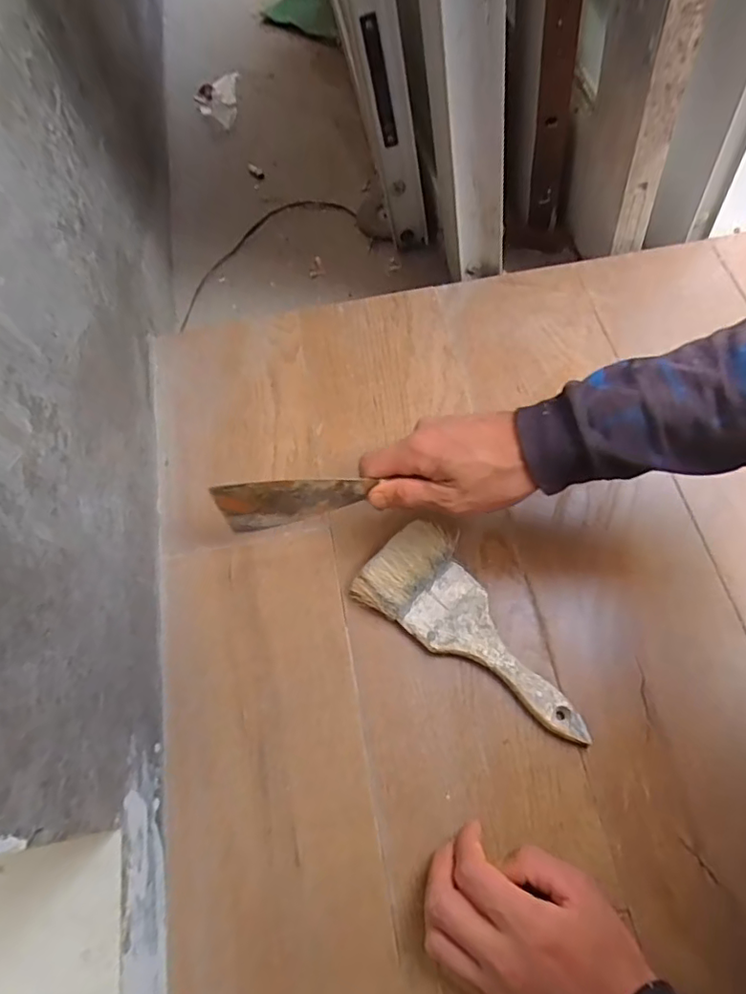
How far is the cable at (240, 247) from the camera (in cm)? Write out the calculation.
Edges: (180, 326), (354, 211)
Actual span ~ 28.2 cm
Span in the image = sqrt((354 - 180)**2 + (326 - 211)**2) = 209 px
Focal length ~ 560 px
Depth = focal length * actual span / span in the image = 560 * 28.2 / 209 = 75.6 cm
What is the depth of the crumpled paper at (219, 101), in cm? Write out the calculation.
Edges: (227, 73), (227, 130)
Actual span ~ 9.1 cm
Span in the image = 130 - 73 = 57 px
Depth = focal length * actual span / span in the image = 560 * 9.1 / 57 = 89.4 cm
